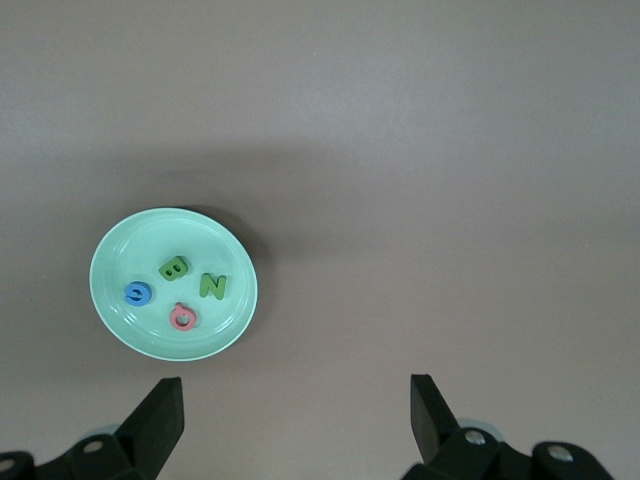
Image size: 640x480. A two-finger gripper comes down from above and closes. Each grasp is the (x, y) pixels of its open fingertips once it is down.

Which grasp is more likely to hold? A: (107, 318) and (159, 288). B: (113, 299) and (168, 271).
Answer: A

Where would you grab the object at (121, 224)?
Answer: [[230, 297], [266, 296]]

